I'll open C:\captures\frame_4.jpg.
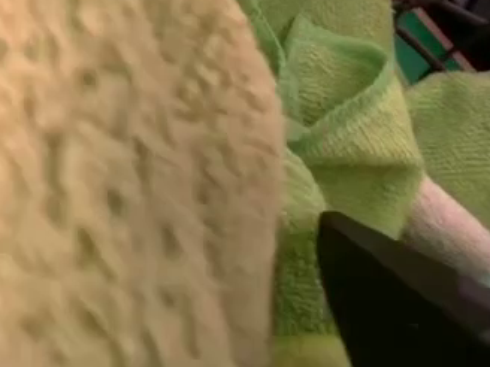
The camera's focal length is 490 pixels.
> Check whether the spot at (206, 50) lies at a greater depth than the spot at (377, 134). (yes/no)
no
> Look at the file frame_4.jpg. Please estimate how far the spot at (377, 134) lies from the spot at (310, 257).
5.1 centimetres
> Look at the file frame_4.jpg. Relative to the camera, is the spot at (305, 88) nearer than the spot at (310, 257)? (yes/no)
no
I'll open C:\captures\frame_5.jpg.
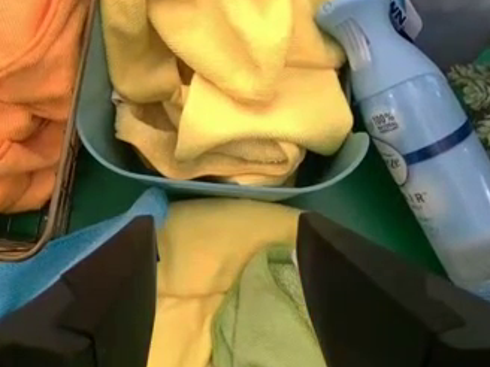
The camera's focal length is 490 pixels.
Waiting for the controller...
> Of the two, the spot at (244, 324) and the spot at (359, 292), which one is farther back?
the spot at (244, 324)
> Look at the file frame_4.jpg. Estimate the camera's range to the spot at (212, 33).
6.1 centimetres
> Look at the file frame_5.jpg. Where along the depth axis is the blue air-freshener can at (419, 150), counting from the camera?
33.6 centimetres
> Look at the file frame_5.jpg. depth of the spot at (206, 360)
36.2 centimetres
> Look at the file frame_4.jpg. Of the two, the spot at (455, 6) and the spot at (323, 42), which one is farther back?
the spot at (455, 6)
